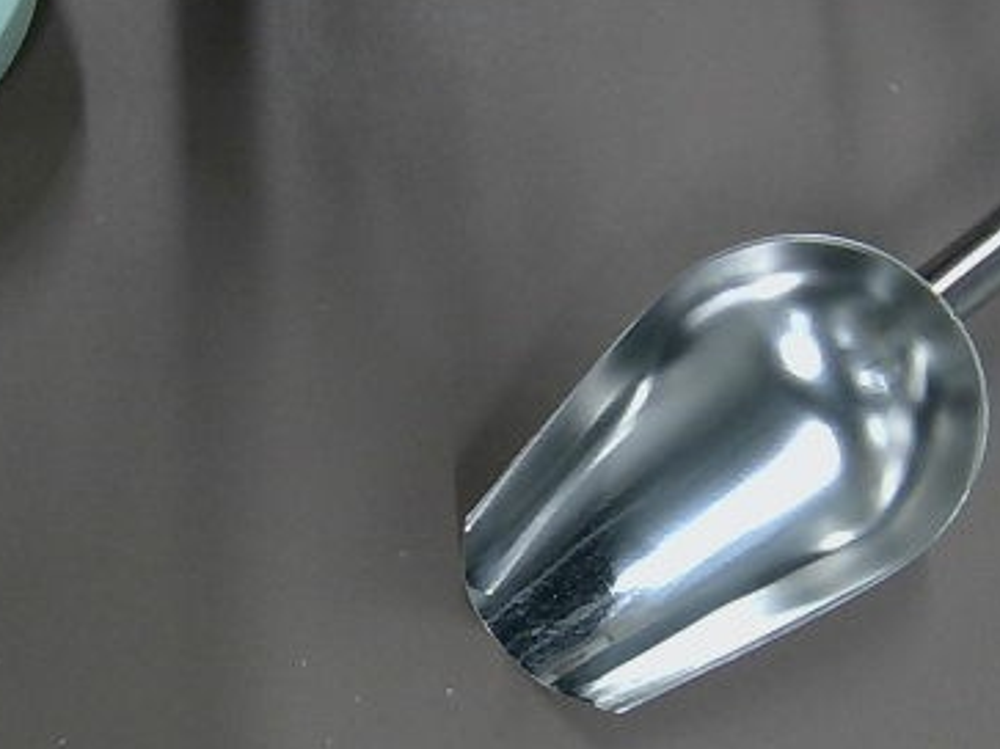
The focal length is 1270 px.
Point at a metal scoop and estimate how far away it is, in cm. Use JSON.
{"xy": [775, 439], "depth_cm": 35.1}
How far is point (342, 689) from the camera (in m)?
0.374
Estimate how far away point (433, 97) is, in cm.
38.5
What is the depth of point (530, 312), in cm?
38.0
